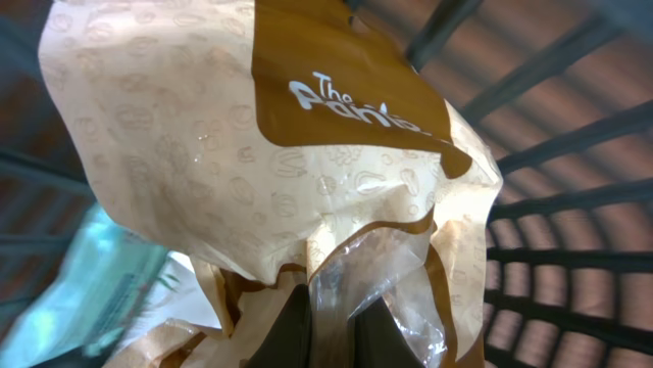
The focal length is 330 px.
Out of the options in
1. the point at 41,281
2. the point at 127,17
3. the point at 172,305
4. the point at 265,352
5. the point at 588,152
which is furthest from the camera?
the point at 172,305

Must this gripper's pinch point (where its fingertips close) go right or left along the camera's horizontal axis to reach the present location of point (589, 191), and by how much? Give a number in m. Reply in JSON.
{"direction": "right", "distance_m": 0.115}

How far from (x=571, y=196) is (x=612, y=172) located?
0.026 meters

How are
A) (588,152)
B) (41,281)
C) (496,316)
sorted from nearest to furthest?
(588,152) → (41,281) → (496,316)

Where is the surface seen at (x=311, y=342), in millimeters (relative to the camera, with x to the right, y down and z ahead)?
(-3, 32, 68)

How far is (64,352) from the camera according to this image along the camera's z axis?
0.198 meters

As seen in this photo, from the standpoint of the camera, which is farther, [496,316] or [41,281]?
[496,316]

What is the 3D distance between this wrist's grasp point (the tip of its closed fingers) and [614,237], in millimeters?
140

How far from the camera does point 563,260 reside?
0.174m

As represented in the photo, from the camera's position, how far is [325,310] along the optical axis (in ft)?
0.257

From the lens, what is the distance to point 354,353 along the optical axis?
61 mm

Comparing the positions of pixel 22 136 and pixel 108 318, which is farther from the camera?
pixel 108 318

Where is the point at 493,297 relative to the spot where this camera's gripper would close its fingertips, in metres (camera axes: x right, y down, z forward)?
(0.110, 0.041, 0.121)

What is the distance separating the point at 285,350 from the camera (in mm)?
60

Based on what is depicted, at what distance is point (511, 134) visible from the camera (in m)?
0.145

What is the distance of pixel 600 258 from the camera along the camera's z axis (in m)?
0.156

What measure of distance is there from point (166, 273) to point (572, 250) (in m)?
0.254

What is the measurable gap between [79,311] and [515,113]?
250mm

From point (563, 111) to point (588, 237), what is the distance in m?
0.075

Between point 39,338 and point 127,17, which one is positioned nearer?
point 127,17

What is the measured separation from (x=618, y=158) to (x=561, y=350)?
10.0cm

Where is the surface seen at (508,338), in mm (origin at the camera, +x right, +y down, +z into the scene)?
(106, 90, 192)

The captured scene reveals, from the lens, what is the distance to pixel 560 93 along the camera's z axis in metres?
0.117

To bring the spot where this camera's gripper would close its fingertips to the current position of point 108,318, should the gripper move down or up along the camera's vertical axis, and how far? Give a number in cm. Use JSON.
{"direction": "down", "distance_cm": 5.4}

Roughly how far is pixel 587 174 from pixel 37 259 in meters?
0.263

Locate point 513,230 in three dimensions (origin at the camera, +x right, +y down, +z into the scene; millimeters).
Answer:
(112, 28, 199)

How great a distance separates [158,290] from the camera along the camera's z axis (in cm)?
23.7
